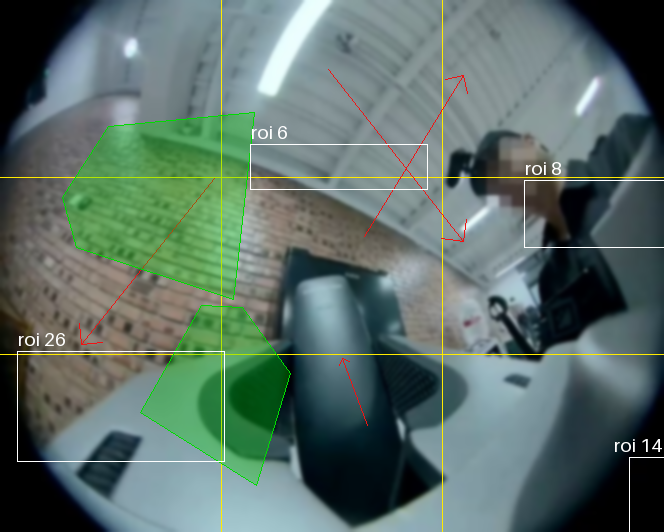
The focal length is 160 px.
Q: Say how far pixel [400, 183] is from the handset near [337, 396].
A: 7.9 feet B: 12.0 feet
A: A
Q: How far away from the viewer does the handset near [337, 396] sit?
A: 0.2 feet
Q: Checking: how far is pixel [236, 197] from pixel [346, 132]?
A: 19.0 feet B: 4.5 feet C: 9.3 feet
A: B
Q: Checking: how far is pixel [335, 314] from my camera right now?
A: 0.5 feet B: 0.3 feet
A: B
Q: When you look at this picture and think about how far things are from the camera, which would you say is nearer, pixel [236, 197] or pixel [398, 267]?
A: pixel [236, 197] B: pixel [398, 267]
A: A
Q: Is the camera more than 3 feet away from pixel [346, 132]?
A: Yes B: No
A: A
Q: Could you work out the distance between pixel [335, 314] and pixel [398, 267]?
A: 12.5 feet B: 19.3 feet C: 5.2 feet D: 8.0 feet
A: C
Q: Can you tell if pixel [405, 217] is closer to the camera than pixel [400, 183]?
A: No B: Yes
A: A
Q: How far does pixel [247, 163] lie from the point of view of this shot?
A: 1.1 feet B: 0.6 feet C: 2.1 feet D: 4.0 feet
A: D
